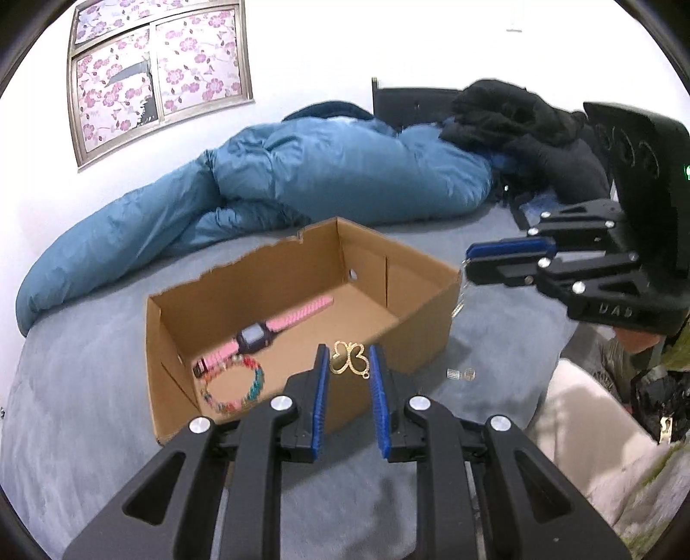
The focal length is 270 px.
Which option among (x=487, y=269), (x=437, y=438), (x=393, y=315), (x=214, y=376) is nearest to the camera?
(x=437, y=438)

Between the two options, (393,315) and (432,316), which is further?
(393,315)

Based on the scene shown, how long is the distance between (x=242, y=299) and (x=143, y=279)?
428 millimetres

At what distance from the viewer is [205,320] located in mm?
323

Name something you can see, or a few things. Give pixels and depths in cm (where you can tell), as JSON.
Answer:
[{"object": "cardboard box", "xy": [414, 276], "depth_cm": 30.4}, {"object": "beaded bracelet", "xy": [242, 388]}, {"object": "watch", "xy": [259, 338], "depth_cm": 33.1}, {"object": "grey-blue bedsheet", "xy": [86, 388]}, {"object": "butterfly pendant", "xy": [350, 360]}]

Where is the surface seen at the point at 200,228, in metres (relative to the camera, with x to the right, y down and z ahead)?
(-0.384, -0.166, 0.616)

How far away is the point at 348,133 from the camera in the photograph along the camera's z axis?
51.2cm

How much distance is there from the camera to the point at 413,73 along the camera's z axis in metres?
1.102

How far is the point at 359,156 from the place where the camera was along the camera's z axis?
49.3 centimetres

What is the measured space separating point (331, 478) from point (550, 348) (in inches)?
12.39

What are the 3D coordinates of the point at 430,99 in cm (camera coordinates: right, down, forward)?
(45.6, -102.4, 109.1)

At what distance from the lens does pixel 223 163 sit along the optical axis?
552 millimetres

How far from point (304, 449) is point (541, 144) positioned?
0.828m

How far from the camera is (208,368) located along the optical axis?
0.300 m

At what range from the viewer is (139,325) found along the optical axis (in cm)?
39.4

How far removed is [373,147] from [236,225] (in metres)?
0.395

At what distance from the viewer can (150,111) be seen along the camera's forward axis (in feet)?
3.713

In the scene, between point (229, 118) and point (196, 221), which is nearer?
point (196, 221)
